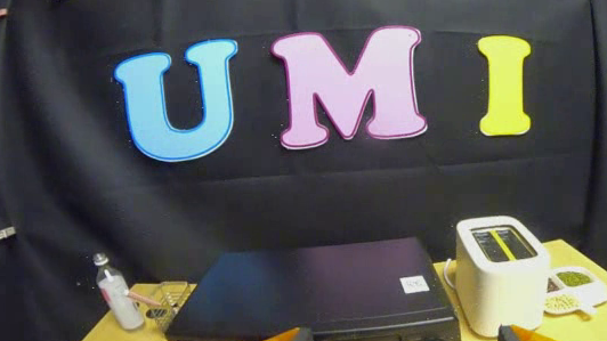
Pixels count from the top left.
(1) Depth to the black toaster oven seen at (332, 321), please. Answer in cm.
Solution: Looks like 35.5 cm.
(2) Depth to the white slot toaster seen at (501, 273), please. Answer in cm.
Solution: Looks like 44.7 cm.
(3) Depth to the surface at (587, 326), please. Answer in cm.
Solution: Looks like 41.6 cm.
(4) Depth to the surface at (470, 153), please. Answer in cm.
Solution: Looks like 87.8 cm.
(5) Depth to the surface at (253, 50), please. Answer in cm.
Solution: Looks like 84.3 cm.
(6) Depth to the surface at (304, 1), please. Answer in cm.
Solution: Looks like 81.8 cm.
